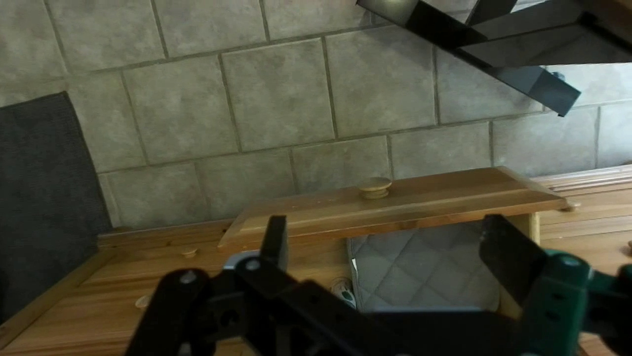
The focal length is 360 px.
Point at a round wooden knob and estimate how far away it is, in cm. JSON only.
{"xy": [374, 187], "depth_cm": 43.8}
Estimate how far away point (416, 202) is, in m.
0.412
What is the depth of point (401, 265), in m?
0.509
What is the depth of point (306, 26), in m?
1.002
